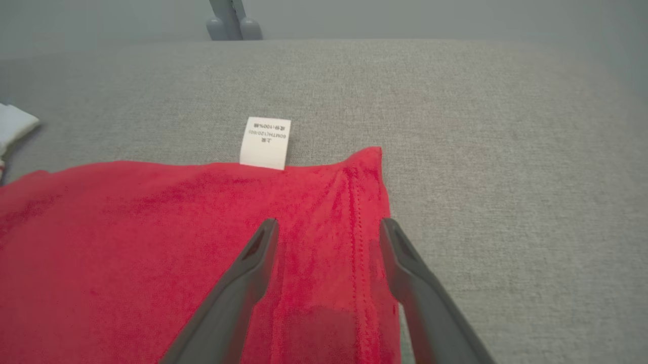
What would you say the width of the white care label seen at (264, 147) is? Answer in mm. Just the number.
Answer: 25
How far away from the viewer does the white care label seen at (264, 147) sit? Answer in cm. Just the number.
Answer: 14.1
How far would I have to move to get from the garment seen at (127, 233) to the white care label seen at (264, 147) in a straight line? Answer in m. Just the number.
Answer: 0.084
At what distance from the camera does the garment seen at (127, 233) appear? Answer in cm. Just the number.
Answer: 12.7
